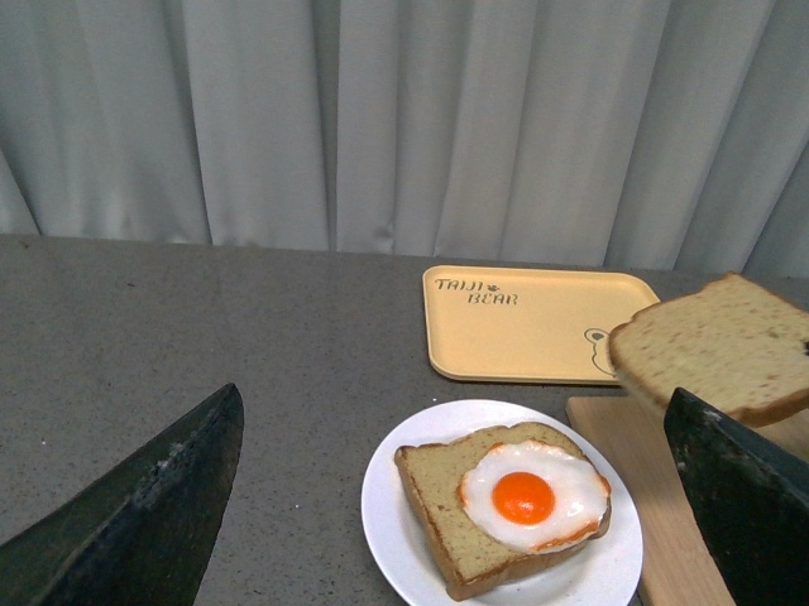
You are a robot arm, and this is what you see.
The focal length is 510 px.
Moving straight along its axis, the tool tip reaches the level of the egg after 0.146 meters.
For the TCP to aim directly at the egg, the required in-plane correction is 0.079 meters right and 0.202 meters down.
